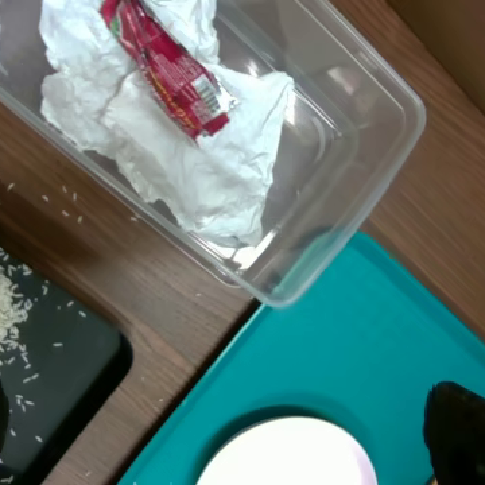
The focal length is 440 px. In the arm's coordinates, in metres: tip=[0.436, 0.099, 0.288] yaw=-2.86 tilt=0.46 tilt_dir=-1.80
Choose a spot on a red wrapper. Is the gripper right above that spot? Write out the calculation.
Red wrapper: at (191, 94)
Spot straight below the gripper: (137, 262)
Error right in the image: about 0.040 m
Error up in the image: about 0.136 m
Image right, in the arm's axes = (cos(yaw), sin(yaw)) = (cos(-2.86), sin(-2.86)) = (-0.961, -0.278)
Image up, in the arm's axes = (-sin(yaw), cos(yaw)) = (0.278, -0.961)
Move = error right * image right + error up * image up = 0.040 * (-0.961, -0.278) + 0.136 * (0.278, -0.961) = (-0.001, -0.142) m
Target = tip + move = (0.436, 0.099) + (-0.001, -0.142) = (0.435, -0.043) m
Length of the move = sqrt((-0.001)^2 + (-0.142)^2) = 0.142 m
Lined up (within 0.02 m)? 0.142 >= 0.02, so no
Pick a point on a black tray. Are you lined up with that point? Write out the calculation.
Black tray: at (84, 368)
Spot straight below the gripper: (137, 262)
Error right in the image: about -0.044 m
Error up in the image: about -0.091 m
Image right, in the arm's axes = (cos(yaw), sin(yaw)) = (cos(-2.86), sin(-2.86)) = (-0.961, -0.278)
Image up, in the arm's axes = (-sin(yaw), cos(yaw)) = (0.278, -0.961)
Move = error right * image right + error up * image up = -0.044 * (-0.961, -0.278) + (-0.091) * (0.278, -0.961) = (0.017, 0.100) m
Target = tip + move = (0.436, 0.099) + (0.017, 0.100) = (0.453, 0.199) m
Length of the move = sqrt(0.017^2 + 0.100^2) = 0.101 m
Lined up (within 0.02 m)? 0.101 >= 0.02, so no
